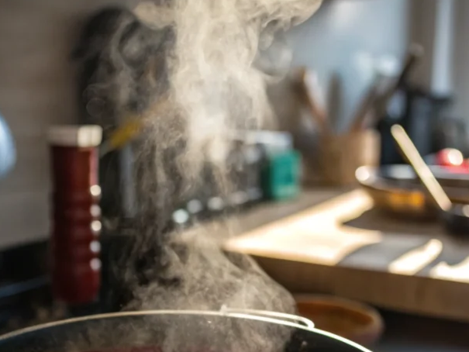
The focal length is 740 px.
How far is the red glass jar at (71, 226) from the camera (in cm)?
127.7
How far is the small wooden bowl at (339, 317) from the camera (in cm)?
126.9
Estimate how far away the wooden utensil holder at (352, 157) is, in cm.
268.6
